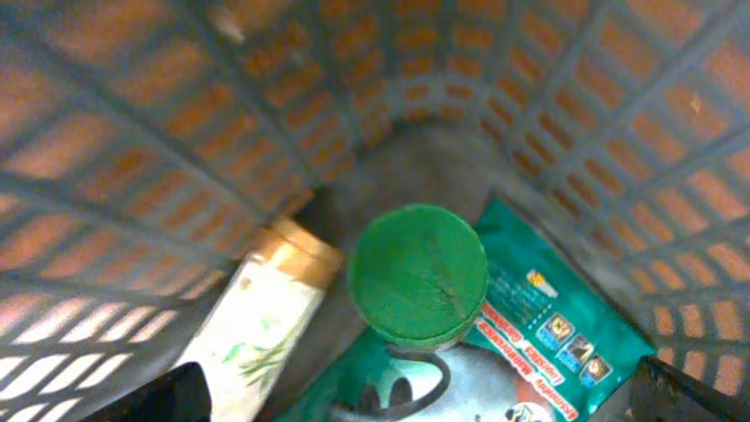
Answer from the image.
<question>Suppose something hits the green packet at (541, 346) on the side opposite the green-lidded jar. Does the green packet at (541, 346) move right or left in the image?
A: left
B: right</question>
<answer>A</answer>
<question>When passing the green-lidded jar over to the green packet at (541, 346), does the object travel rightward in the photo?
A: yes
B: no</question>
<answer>A</answer>
